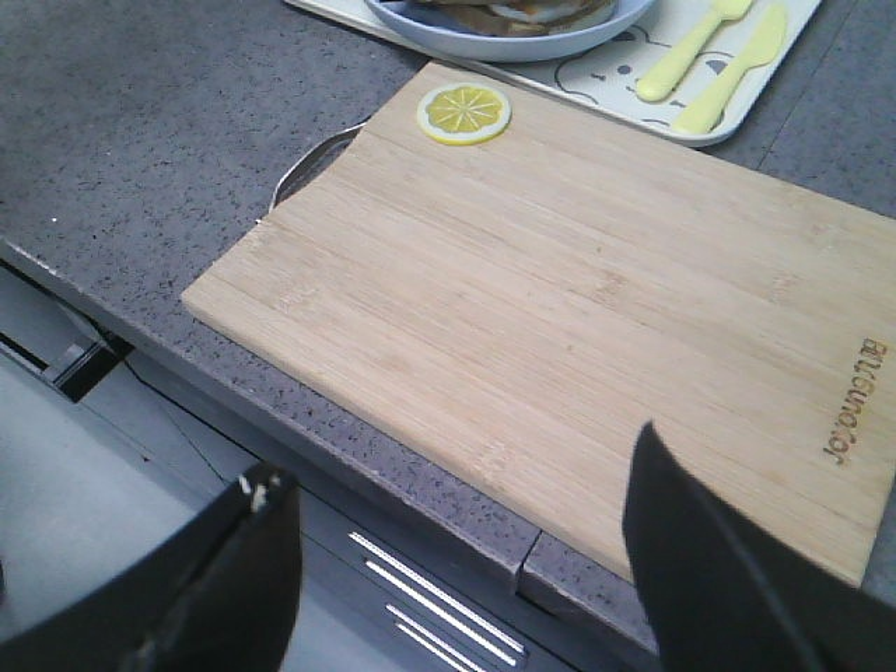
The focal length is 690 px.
Operator: What's the image-vertical offset of the tray at (595, 80) from the gripper's line in the wrist camera, in metres? Leave out the unit. Positive means down.
Robot: -0.058
Operator: am i left of the tray at (595, 80)
Robot: yes
Operator: What is the projected distance from the fingertips to the tray at (595, 80) along the approach direction, in metres? Leave out the unit.
Robot: 0.397
